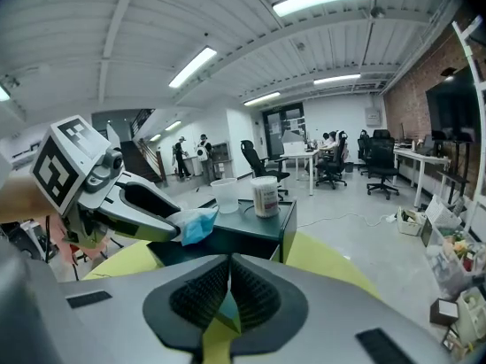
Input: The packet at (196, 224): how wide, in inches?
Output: 2.2 inches.
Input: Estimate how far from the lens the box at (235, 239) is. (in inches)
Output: 10.1 inches.
